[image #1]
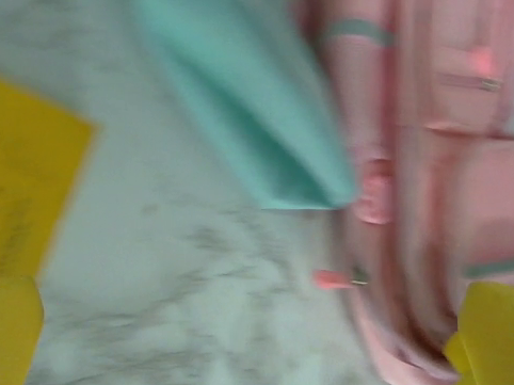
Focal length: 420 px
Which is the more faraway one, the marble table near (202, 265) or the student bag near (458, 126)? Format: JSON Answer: {"answer": "student bag"}
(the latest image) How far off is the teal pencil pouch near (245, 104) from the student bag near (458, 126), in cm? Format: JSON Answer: {"answer_cm": 18.0}
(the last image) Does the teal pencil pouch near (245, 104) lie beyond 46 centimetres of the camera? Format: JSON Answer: {"answer": false}
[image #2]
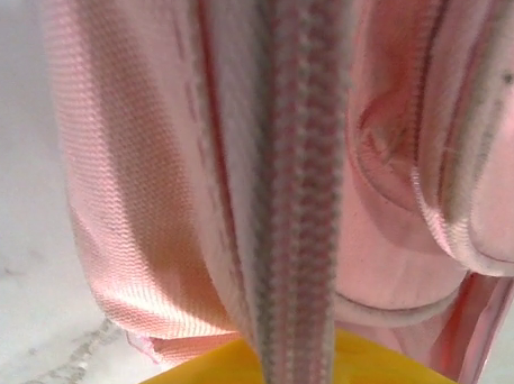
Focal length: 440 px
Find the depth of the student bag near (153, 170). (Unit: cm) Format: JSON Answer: {"answer_cm": 7.7}
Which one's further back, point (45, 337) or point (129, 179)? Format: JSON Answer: {"answer": "point (45, 337)"}
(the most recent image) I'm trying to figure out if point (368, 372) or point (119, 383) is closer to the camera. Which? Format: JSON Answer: {"answer": "point (368, 372)"}
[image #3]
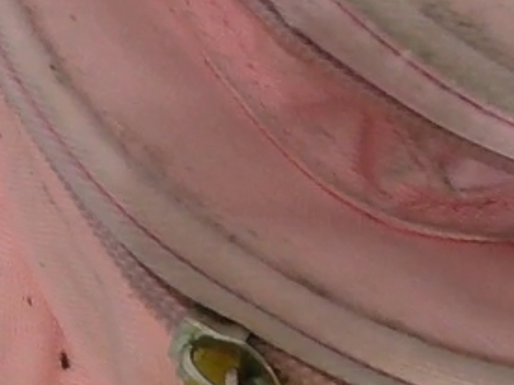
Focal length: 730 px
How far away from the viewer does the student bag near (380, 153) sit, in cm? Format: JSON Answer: {"answer_cm": 8.5}
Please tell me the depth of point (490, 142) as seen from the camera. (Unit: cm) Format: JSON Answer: {"answer_cm": 8.1}
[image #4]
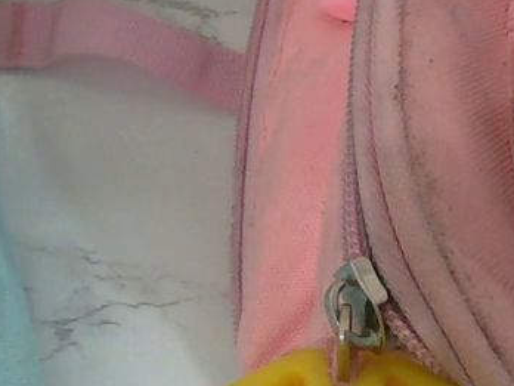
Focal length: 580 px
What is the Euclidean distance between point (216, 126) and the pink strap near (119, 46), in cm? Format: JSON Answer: {"answer_cm": 4.7}
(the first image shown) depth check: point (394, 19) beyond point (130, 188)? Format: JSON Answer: {"answer": true}
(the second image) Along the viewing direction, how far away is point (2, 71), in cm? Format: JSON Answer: {"answer_cm": 10.2}
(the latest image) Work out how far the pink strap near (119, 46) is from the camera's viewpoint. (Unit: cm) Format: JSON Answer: {"answer_cm": 22.6}
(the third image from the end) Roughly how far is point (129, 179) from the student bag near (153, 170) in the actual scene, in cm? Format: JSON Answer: {"answer_cm": 0.5}
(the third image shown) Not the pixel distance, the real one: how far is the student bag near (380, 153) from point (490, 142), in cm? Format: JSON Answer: {"answer_cm": 1.2}
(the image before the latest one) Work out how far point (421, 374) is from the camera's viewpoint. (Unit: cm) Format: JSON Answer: {"answer_cm": 7.6}
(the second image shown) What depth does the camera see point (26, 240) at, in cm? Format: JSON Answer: {"answer_cm": 12.1}
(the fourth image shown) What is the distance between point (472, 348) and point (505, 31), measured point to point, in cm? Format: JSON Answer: {"answer_cm": 5.0}
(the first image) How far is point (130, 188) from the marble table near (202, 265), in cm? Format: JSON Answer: {"answer_cm": 6.6}
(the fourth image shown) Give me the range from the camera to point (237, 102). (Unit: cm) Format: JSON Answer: {"answer_cm": 22.3}
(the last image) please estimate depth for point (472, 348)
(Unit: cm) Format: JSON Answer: {"answer_cm": 7.5}
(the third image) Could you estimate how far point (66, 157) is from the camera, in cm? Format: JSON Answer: {"answer_cm": 8.3}
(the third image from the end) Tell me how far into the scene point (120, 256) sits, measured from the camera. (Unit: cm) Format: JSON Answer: {"answer_cm": 8.7}
